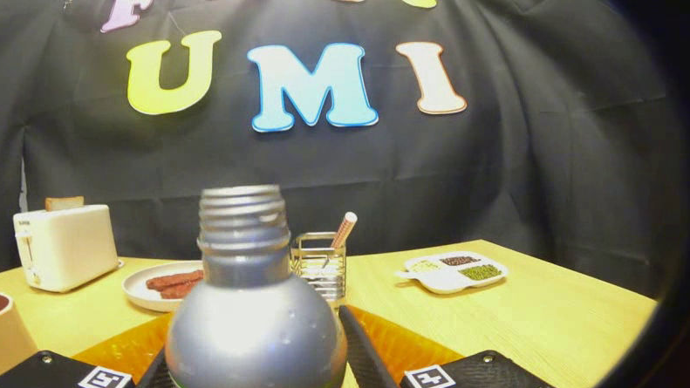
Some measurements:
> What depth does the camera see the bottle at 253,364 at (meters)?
0.065
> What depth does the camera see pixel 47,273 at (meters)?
0.249
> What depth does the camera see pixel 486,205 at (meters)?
0.777
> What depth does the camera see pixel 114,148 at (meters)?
0.619
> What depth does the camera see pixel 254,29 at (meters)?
0.708
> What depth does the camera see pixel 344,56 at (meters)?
0.746
